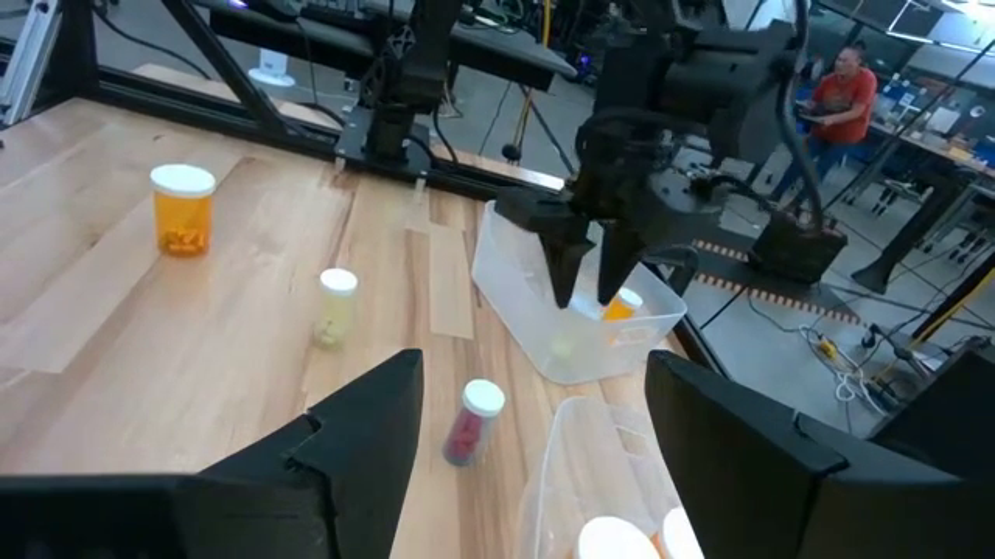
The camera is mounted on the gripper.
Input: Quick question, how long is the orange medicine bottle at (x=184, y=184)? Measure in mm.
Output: Roughly 74 millimetres.
